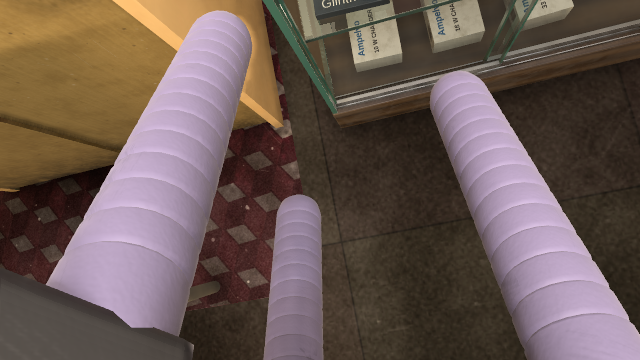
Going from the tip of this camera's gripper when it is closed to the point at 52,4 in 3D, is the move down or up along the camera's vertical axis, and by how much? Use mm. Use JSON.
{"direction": "up", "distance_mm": 141}

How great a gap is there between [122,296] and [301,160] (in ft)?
2.616

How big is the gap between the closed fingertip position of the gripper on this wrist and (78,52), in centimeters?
44.8

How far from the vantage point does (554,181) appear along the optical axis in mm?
744

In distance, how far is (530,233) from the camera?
0.251 ft

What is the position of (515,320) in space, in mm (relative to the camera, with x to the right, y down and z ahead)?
(34, 25, 73)

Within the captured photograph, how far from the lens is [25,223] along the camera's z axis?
0.954 meters

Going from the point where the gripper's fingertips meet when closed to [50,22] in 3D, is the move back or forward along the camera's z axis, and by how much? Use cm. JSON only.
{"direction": "forward", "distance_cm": 27.0}

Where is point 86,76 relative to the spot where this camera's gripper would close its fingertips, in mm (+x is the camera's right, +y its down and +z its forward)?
(-298, -110, 388)

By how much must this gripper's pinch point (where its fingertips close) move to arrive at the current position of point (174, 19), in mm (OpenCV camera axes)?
(-161, -154, 316)

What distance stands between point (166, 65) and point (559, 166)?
67.2cm

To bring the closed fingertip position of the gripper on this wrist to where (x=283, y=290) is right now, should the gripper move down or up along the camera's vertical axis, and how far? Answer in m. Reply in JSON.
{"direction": "down", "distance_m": 0.055}

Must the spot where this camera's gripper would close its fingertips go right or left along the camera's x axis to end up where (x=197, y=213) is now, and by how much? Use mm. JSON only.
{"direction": "left", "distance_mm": 21}

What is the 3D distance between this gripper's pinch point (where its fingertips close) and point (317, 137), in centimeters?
70.4

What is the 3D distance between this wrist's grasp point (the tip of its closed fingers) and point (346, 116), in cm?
62.6

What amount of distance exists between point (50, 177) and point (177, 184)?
102.4cm

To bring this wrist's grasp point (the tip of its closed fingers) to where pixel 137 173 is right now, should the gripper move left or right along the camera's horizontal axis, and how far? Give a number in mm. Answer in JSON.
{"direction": "left", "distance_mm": 29}

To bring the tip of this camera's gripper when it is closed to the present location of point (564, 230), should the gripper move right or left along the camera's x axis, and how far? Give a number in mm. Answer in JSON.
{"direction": "right", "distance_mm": 43}

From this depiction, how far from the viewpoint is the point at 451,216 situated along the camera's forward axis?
77.2 cm

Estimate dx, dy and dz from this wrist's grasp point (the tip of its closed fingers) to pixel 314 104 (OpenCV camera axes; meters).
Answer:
(-0.013, -0.133, 0.710)
